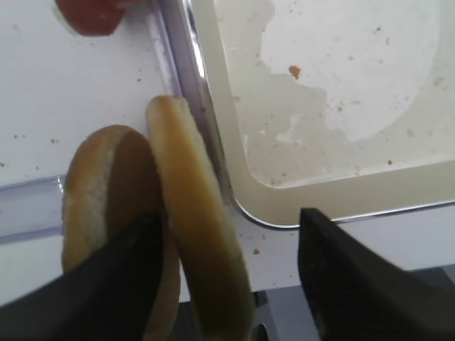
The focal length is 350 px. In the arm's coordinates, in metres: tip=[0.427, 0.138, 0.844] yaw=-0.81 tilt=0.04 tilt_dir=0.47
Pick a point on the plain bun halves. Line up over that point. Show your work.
Plain bun halves: pixel (193, 221)
Where the gripper would land: (231, 234)
Offset right in the image ~ -0.010 m
Offset up in the image ~ 0.020 m
Image right, in the arm's axes = (cos(yaw), sin(yaw)) = (cos(-0.81), sin(-0.81)) = (0.689, -0.724)
Image up, in the arm's axes = (-sin(yaw), cos(yaw)) = (0.724, 0.689)
Move = offset right * image right + offset up * image up = -0.010 * (0.689, -0.724) + 0.020 * (0.724, 0.689) = (0.008, 0.021) m
Goal = tip + move = (0.427, 0.138) + (0.008, 0.021) = (0.435, 0.159) m
Length of the move = sqrt(0.008**2 + 0.021**2) = 0.022 m
Lined up to begin with (within 0.02 m)? 0.022 >= 0.02, so no
